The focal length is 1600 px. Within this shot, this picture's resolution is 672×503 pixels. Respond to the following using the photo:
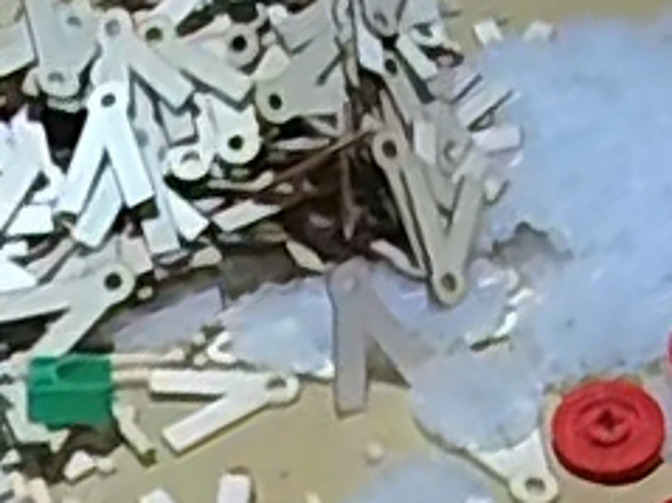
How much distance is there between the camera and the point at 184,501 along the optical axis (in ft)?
1.483

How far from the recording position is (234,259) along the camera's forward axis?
52.9cm

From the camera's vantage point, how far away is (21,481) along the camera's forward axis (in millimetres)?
462

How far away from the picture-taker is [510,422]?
1.558 ft

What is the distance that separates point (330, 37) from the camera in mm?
532

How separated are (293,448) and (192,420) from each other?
0.111 feet

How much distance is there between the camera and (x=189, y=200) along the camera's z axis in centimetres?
51.7

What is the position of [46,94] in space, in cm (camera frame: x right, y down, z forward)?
(-9.3, -5.1, 51.8)

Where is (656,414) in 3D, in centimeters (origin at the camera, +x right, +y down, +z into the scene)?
(9.4, 4.8, 46.8)

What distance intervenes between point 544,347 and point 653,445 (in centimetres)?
4.8

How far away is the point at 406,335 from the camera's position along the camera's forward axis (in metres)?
0.493

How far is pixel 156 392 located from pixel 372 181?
0.316 ft

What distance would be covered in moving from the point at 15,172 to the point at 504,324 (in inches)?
6.46

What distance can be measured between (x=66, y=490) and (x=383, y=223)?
132mm

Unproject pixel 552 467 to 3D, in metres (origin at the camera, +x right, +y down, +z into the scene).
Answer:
(0.063, 0.063, 0.462)

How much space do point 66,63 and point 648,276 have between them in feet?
0.653

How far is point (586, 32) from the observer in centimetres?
61.6

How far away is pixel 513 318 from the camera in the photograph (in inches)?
19.98
